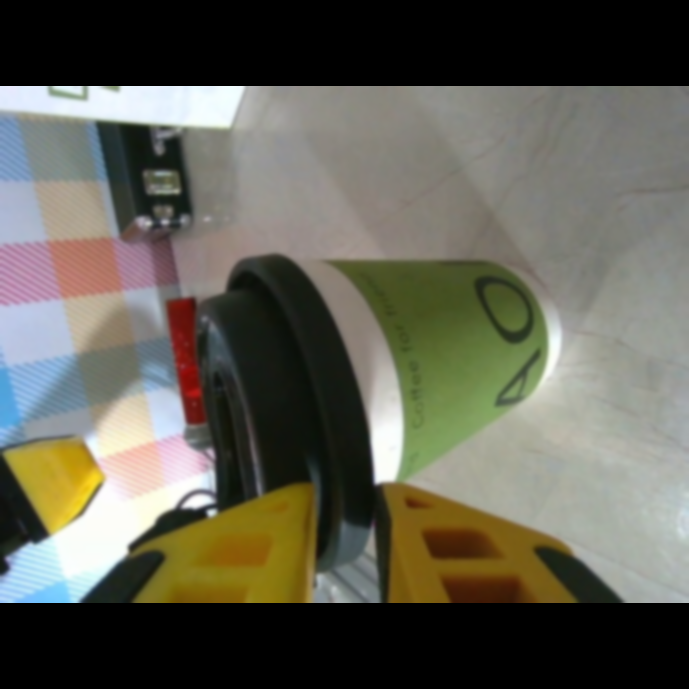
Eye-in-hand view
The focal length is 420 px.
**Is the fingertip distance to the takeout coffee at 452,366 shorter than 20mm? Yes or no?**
no

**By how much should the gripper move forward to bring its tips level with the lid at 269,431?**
~7mm

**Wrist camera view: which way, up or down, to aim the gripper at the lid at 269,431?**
up

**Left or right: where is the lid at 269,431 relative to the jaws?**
left

